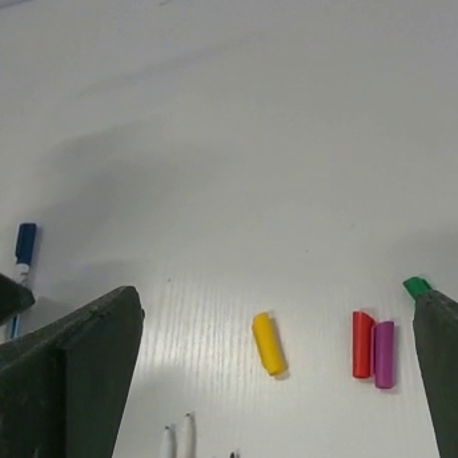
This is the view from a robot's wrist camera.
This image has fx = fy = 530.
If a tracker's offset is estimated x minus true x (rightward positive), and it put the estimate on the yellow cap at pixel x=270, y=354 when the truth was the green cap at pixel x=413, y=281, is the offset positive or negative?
negative

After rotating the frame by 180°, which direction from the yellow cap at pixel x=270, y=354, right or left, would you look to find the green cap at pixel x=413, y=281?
left

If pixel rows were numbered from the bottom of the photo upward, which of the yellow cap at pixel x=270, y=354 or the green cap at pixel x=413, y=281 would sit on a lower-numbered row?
the yellow cap

